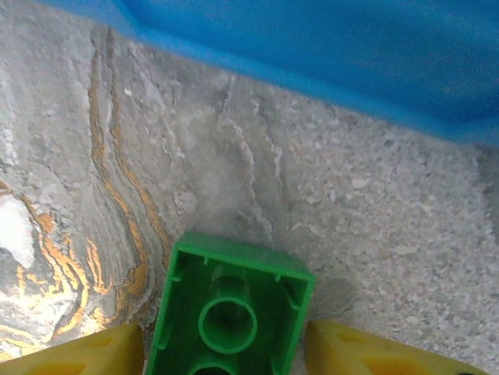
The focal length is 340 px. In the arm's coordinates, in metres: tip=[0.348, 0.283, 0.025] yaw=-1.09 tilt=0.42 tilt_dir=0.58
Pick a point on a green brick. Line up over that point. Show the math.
Green brick: pixel (224, 341)
Going straight down, the gripper lands at: (224, 339)
Gap right in the image ~ 0.001 m
Gap up in the image ~ 0.005 m
Image right, in the arm's axes = (cos(yaw), sin(yaw)) = (cos(-1.09), sin(-1.09)) = (0.462, -0.887)
Image up, in the arm's axes = (-sin(yaw), cos(yaw)) = (0.887, 0.462)
Move = gap right * image right + gap up * image up = 0.001 * (0.462, -0.887) + 0.005 * (0.887, 0.462) = (0.005, 0.001) m
Target = tip + move = (0.348, 0.283) + (0.005, 0.001) = (0.353, 0.284) m
Length of the move = sqrt(0.005**2 + 0.001**2) = 0.005 m
Already lined up (within 0.02 m)? 0.005 < 0.02, so yes
